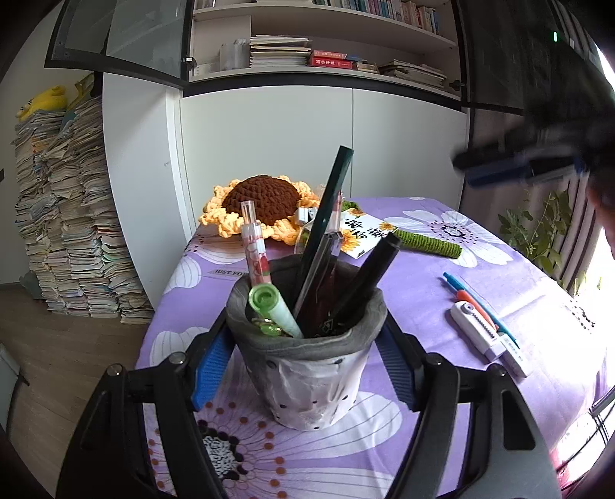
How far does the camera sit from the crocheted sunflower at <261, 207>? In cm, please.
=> Maybe 33 cm.
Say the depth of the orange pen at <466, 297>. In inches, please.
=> About 8 in from the camera.
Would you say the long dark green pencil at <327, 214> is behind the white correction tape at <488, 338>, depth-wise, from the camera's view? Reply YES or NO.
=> NO
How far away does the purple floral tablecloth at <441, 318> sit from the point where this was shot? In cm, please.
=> It's roughly 21 cm from the lens.
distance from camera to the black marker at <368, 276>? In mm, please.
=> Looks like 91 mm.
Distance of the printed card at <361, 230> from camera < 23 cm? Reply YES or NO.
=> NO
